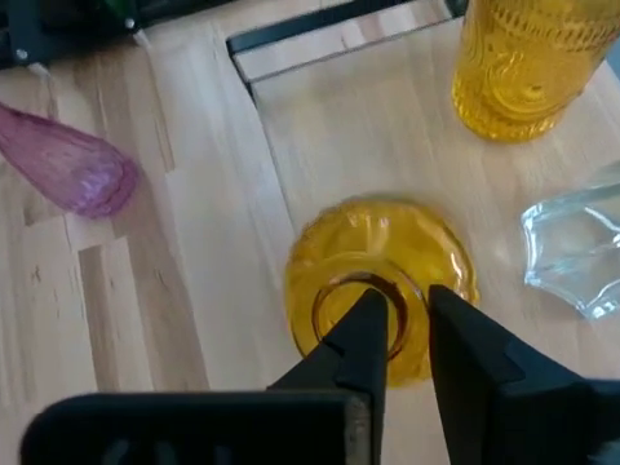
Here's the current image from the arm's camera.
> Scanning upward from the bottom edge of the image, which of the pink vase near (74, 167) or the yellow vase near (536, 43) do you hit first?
the pink vase
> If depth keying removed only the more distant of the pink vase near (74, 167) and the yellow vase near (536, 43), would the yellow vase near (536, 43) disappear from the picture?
no
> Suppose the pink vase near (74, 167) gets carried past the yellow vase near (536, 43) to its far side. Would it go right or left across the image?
right
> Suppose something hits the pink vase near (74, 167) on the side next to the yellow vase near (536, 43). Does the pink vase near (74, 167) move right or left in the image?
left
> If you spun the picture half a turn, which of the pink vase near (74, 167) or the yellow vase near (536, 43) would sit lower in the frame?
the yellow vase
